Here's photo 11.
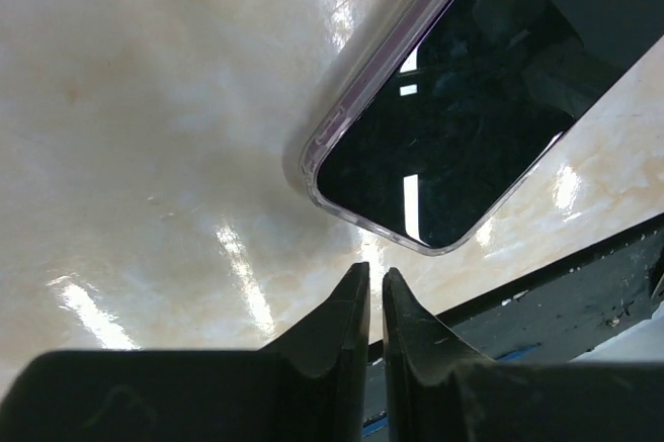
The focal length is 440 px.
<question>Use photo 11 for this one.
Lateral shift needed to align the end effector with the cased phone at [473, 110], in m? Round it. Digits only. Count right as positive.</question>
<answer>0.03</answer>
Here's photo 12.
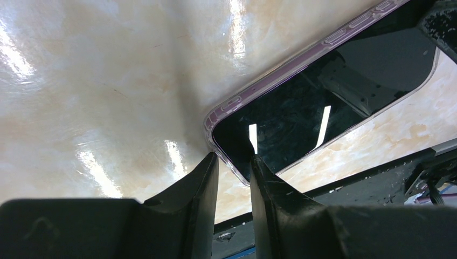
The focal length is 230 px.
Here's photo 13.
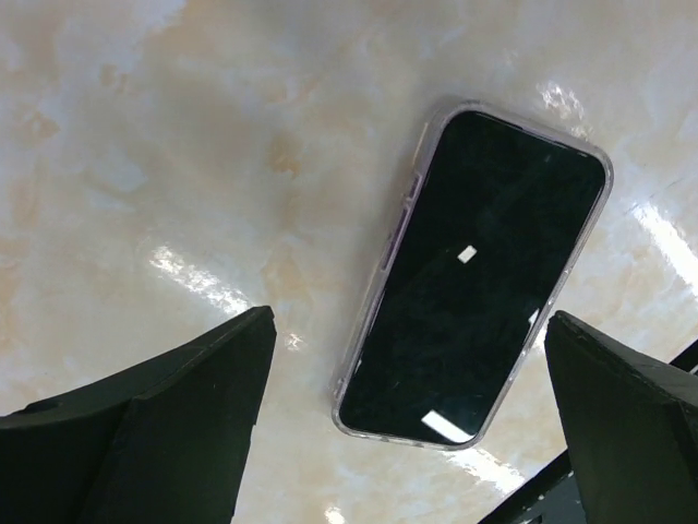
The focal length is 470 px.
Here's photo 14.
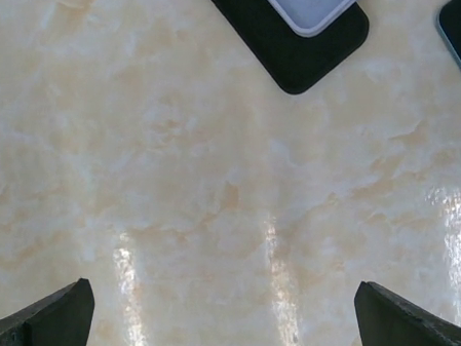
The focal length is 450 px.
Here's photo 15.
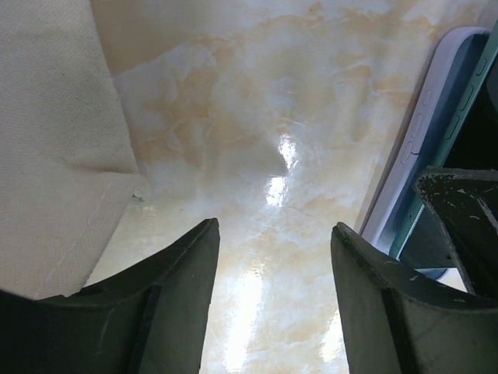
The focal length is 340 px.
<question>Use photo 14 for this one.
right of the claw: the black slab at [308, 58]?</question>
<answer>Yes</answer>
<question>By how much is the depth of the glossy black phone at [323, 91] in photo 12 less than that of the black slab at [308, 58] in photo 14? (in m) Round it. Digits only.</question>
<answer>0.18</answer>
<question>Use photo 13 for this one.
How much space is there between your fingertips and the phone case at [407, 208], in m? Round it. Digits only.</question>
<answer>0.05</answer>
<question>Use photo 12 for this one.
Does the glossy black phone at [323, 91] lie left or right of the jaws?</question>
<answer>right</answer>
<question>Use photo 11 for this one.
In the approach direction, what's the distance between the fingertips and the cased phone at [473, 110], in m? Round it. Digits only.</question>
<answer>0.03</answer>
